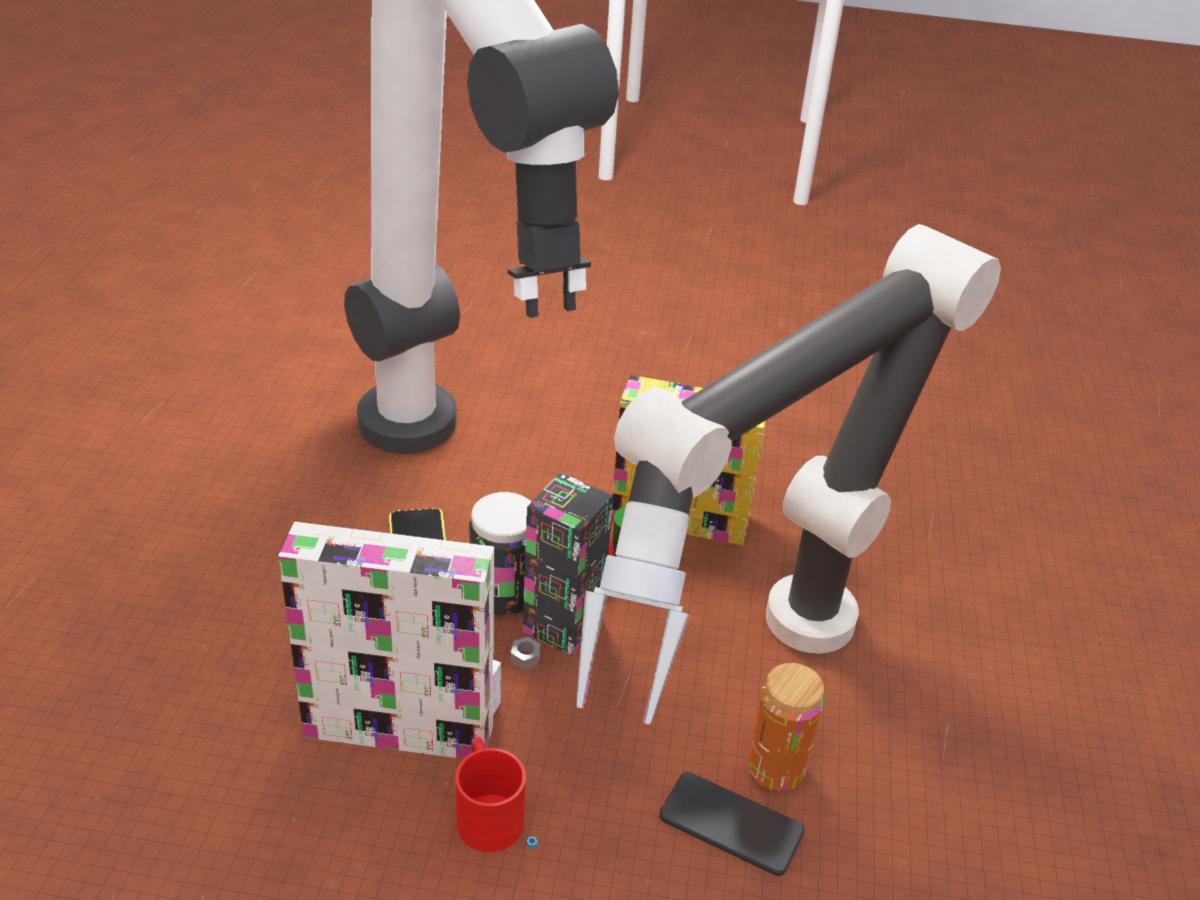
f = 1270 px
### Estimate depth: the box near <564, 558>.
approx. 1.42 m

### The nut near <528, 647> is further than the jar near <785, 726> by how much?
approx. 0.20 m

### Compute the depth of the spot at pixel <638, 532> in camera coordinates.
approx. 1.28 m

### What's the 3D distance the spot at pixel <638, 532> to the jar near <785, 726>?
approx. 0.25 m

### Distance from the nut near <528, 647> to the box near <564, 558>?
approx. 0.15 m

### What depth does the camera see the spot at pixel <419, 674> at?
approx. 1.30 m

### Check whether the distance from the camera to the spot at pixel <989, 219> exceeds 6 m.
nope

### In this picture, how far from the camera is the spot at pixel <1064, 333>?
approx. 2.13 m

